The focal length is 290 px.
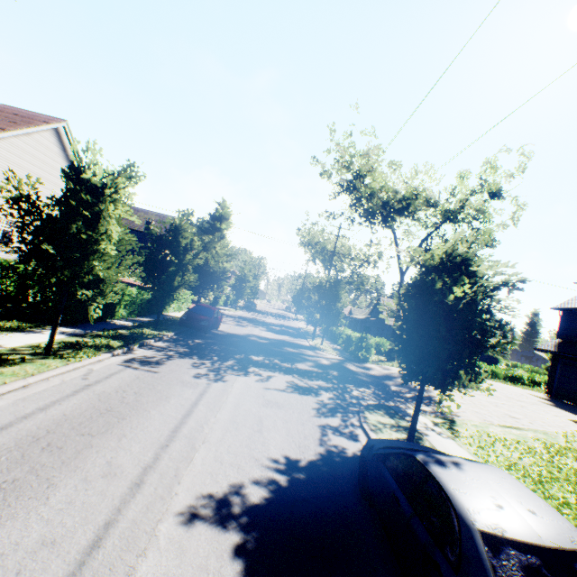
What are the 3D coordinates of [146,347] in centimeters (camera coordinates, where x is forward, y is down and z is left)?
(1234, 253, 608)

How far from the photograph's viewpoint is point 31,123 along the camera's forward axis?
20.3 meters

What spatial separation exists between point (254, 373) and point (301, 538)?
816 centimetres

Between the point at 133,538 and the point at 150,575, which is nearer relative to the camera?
the point at 150,575

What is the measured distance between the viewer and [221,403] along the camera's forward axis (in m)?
8.38

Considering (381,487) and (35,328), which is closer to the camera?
(381,487)

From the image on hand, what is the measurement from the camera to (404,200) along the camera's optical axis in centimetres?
2620

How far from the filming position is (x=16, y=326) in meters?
10.5

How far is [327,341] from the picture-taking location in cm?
3125

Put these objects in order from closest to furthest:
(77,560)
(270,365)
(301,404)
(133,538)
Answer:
(77,560), (133,538), (301,404), (270,365)

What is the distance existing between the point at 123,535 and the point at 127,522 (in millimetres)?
212

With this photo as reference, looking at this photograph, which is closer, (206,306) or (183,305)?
(206,306)

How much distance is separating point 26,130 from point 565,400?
4254 centimetres

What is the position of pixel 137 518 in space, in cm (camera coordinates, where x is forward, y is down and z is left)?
(393, 313, 205)

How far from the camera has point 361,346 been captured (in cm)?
2333

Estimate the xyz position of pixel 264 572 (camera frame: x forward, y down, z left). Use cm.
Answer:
(360, 355, 30)

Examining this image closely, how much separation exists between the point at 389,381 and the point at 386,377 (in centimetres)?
115

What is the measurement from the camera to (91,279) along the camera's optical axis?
881 cm

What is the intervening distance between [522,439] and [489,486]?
33.4 feet

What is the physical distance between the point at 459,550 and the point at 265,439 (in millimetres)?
4648

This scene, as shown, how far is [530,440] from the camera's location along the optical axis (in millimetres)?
11102

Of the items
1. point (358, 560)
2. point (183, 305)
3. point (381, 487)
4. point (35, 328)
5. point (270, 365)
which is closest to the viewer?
point (358, 560)

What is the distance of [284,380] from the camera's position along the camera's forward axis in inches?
483
